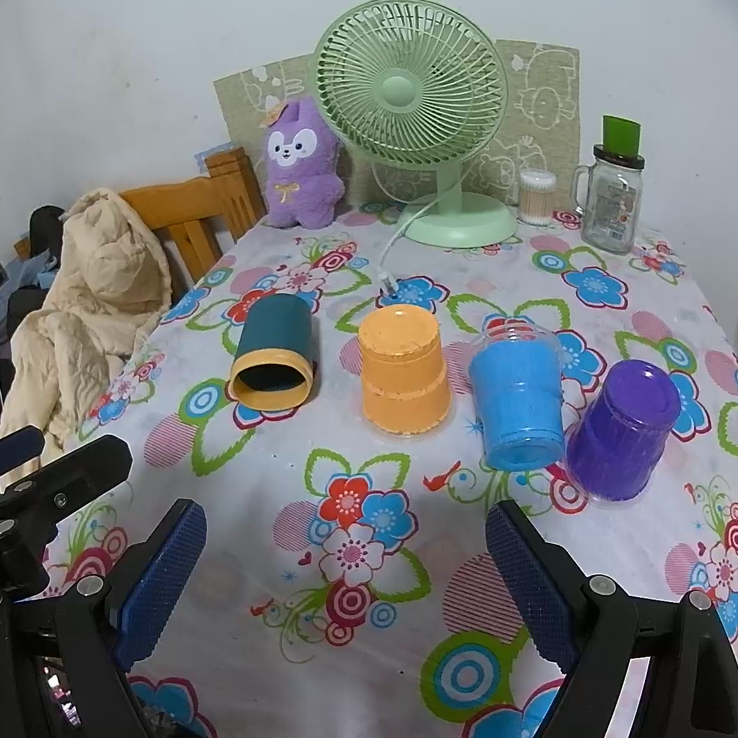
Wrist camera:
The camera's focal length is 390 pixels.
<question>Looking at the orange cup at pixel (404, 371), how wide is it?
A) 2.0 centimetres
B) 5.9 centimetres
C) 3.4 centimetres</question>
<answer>B</answer>
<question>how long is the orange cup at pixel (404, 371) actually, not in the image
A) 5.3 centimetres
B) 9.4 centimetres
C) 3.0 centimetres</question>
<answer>B</answer>
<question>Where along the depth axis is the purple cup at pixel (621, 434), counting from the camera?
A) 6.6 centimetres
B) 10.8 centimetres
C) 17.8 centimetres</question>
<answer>C</answer>
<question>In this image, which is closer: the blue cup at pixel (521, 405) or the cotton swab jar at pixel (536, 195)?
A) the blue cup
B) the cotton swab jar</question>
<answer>A</answer>
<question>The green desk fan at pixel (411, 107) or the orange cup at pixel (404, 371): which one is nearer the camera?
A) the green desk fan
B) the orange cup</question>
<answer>B</answer>
